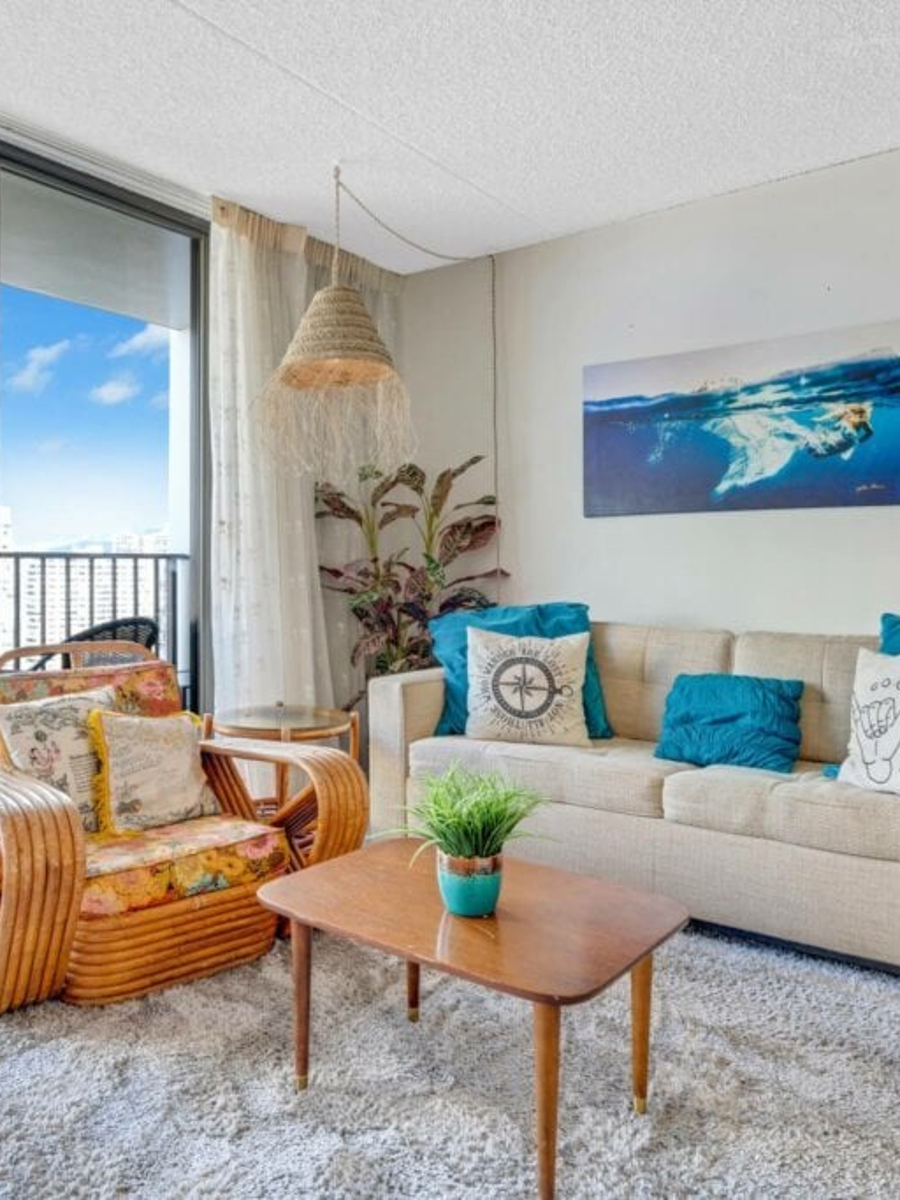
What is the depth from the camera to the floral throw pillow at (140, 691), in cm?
283.8
